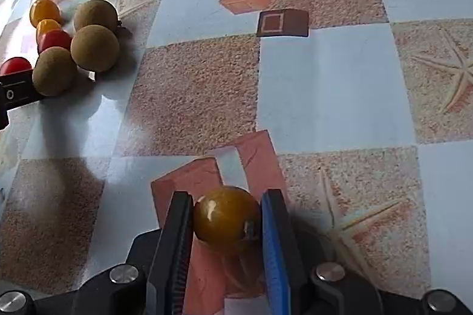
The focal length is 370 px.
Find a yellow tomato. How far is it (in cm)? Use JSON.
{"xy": [228, 219], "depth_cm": 11.0}
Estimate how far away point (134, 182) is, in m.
0.151
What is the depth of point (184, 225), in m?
0.099
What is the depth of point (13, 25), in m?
0.271
